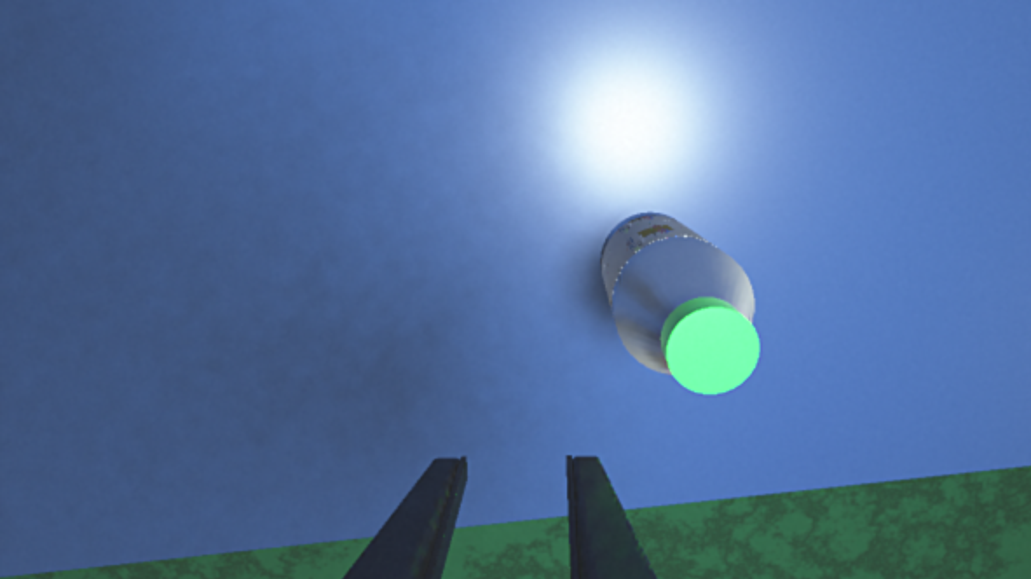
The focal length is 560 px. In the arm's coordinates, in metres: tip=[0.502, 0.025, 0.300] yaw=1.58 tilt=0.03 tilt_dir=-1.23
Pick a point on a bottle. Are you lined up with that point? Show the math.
Bottle: at (679, 302)
Where the gripper would land: (547, 276)
Gap right in the image: about 0.052 m
Gap up in the image: about 0.022 m (measured in the arm's xy plane; from this camera angle, the point appears below the landing spot)
Image right, in the arm's axes = (cos(yaw), sin(yaw)) = (cos(1.58), sin(1.58)) = (-0.009, 1.000)
Image up, in the arm's axes = (-sin(yaw), cos(yaw)) = (-1.000, -0.009)
Move = gap right * image right + gap up * image up = 0.052 * (-0.009, 1.000) + 0.022 * (-1.000, -0.009) = (-0.022, 0.052) m
New position = tip + move = (0.502, 0.025) + (-0.022, 0.052) = (0.480, 0.077) m
Length of the move = sqrt((-0.022)^2 + 0.052^2) = 0.056 m
Lined up (within 0.02 m)? 0.056 >= 0.02, so no
